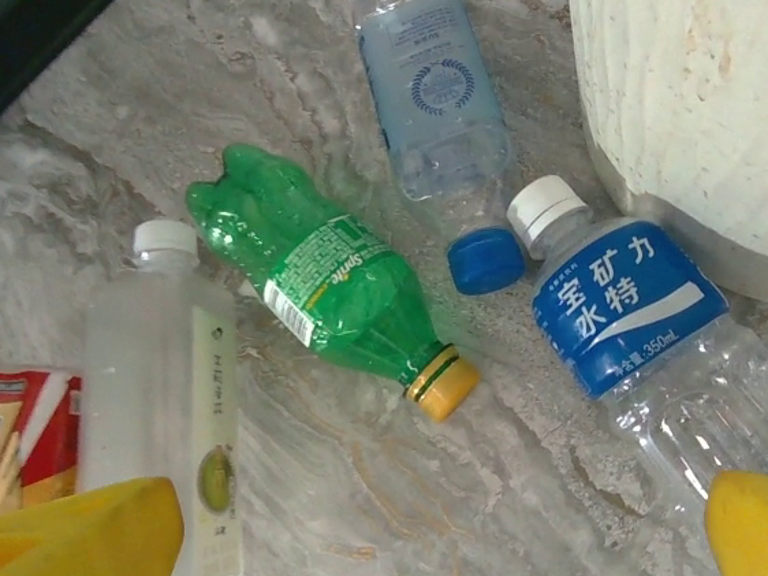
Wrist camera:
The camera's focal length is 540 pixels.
Operator: Splitting the image with a vertical line between the green bottle seen at (328, 285) and the blue-labelled bottle seen at (629, 312), is the blue-labelled bottle seen at (629, 312) in the right or left part?
a. right
b. left
Robot: a
Operator: If a wiper moved rightward across the whole photo, which would it pass later, the green bottle seen at (328, 285) or the blue-labelled bottle seen at (629, 312)?
a. the green bottle
b. the blue-labelled bottle
Robot: b
